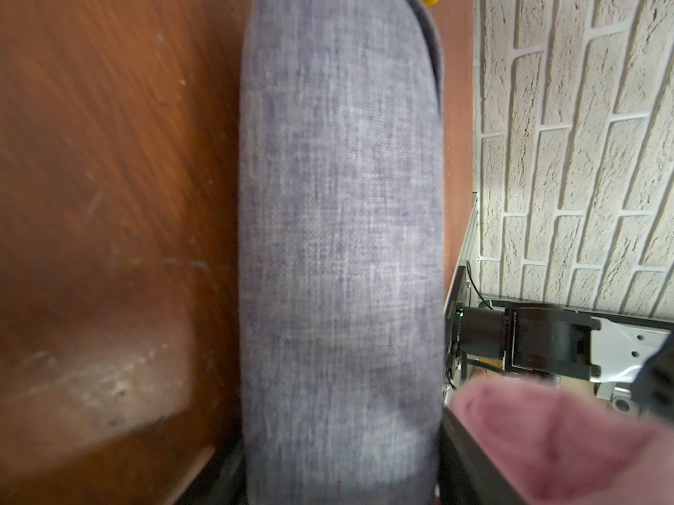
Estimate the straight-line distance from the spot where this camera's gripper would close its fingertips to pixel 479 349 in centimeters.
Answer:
32.9

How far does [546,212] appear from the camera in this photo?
1.946ft

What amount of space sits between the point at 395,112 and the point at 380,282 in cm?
3.9

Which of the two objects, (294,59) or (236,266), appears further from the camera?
(236,266)

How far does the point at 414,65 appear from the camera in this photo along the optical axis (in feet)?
0.236

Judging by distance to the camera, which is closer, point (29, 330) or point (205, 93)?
point (29, 330)

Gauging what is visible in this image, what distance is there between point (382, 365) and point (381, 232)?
0.030m

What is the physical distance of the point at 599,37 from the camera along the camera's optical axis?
0.427 m

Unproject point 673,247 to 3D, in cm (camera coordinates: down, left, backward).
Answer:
(-0.9, -65.2, -51.1)

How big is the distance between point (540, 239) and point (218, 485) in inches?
29.76

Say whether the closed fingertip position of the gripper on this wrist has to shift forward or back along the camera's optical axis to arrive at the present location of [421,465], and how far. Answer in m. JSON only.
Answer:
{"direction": "back", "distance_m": 0.022}

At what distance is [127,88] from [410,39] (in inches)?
2.58

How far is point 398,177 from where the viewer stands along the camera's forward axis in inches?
2.71

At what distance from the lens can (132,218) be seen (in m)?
0.063

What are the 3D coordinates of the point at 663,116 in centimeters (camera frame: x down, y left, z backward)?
(-20.8, -53.4, -43.4)

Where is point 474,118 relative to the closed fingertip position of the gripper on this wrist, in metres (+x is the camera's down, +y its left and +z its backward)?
(-0.310, -0.280, -0.475)

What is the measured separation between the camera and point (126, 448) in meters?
0.065

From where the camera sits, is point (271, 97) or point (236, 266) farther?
point (236, 266)

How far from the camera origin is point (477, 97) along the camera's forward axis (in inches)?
21.56

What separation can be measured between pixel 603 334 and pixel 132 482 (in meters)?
0.412

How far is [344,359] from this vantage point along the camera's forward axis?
0.216 feet

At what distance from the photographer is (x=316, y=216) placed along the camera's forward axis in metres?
0.064

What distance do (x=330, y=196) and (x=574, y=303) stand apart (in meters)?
0.856

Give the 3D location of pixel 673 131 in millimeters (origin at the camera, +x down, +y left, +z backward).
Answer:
(-187, -554, -436)

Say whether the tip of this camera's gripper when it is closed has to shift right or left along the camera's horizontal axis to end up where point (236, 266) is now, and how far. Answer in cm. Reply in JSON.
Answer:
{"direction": "left", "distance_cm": 3.5}
